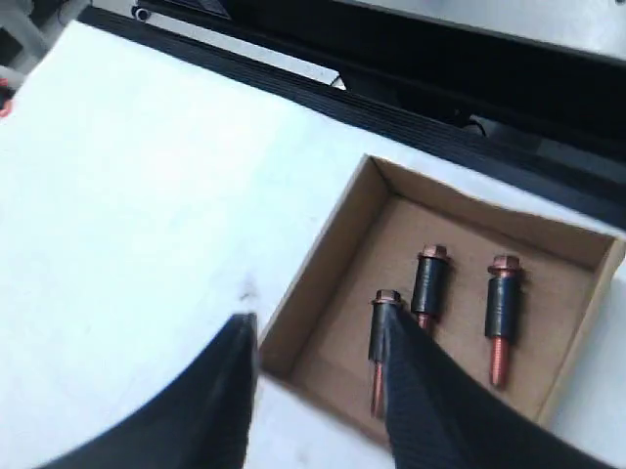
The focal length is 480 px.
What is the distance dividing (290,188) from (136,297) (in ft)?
0.516

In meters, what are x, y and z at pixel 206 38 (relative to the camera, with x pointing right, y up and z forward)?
(-0.117, 0.184, 0.505)

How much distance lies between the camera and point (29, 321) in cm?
42.4

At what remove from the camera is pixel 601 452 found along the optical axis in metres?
0.270

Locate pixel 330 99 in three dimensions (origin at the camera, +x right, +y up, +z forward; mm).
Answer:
(10, 101, 421)

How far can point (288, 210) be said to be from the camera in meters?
0.386

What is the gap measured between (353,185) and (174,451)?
0.260m

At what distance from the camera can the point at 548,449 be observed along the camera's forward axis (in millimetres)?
65

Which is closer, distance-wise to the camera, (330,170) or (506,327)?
(506,327)

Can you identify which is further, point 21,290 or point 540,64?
point 21,290

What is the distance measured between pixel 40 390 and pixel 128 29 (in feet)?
1.242

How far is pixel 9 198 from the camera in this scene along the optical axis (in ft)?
1.621

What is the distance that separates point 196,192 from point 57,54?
298 mm

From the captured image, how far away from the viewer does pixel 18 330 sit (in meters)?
0.425

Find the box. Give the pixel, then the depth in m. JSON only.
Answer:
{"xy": [337, 235], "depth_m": 0.321}

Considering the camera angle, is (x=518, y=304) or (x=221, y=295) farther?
(x=221, y=295)

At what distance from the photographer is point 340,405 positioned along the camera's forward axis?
31.7cm

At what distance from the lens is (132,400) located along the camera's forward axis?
36.5 centimetres
